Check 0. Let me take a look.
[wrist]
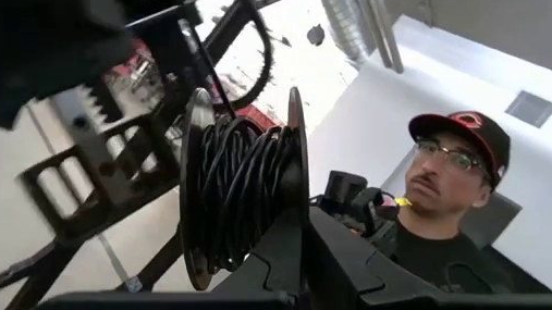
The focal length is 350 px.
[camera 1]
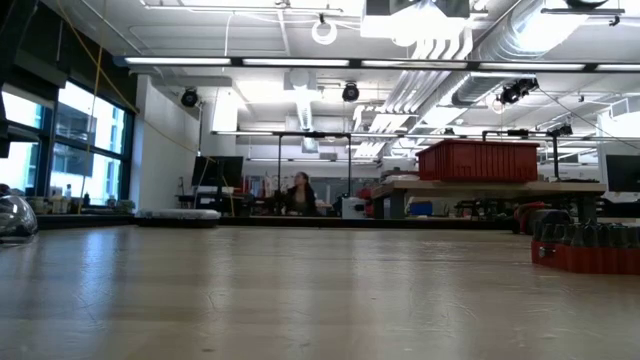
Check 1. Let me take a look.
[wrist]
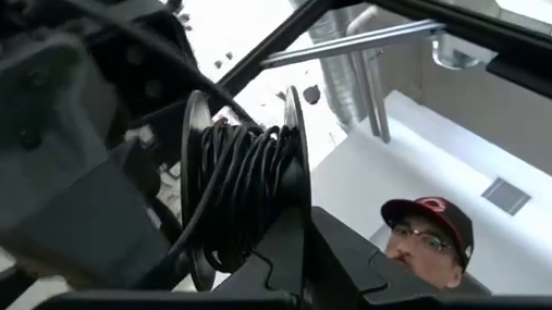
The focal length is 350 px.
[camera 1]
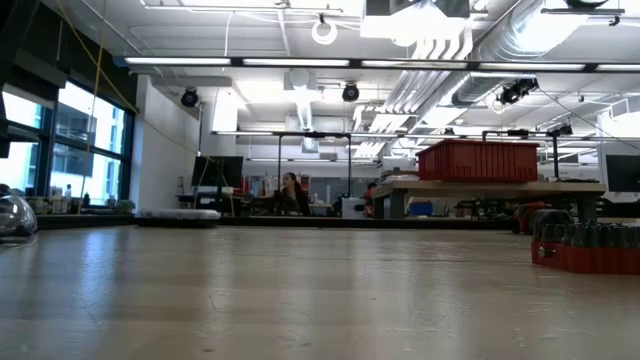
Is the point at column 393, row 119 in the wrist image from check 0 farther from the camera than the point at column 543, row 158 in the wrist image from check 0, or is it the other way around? The point at column 393, row 119 in the wrist image from check 0
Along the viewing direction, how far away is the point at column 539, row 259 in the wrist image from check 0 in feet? 8.3 feet
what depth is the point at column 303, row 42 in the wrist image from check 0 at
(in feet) 13.9 feet
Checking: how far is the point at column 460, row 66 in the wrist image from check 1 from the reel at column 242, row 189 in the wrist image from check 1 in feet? 7.2 feet
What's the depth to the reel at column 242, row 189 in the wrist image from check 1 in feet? 0.4 feet
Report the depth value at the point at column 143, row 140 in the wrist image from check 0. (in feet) 0.5 feet
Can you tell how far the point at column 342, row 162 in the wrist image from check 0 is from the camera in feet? 11.4 feet
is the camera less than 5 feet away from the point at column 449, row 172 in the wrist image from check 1 No
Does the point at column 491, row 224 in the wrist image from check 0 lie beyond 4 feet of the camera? Yes
